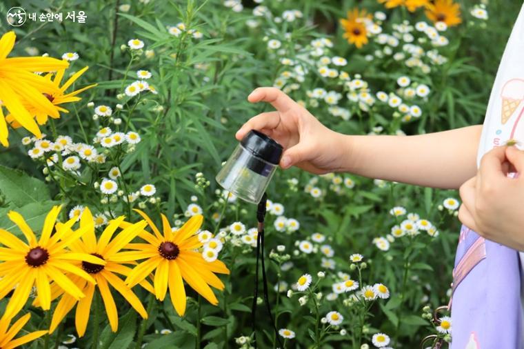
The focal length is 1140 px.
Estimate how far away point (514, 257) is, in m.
0.92
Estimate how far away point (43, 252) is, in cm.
87.1
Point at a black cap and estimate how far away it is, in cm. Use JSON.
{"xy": [263, 146], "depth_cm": 94.7}
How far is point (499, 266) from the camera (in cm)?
90.9
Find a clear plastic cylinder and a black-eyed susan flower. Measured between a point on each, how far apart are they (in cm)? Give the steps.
Clear plastic cylinder: at (246, 174), depth ≈ 95.5 cm
Black-eyed susan flower: at (100, 274), depth ≈ 90.5 cm
Difference across the image ≈ 14.0 cm
Depth difference = 95.5 − 90.5 = 5.0 cm
Total distance = √(difference across the image² + depth difference²) = √(14.0² + 5.0²) = 14.9 cm
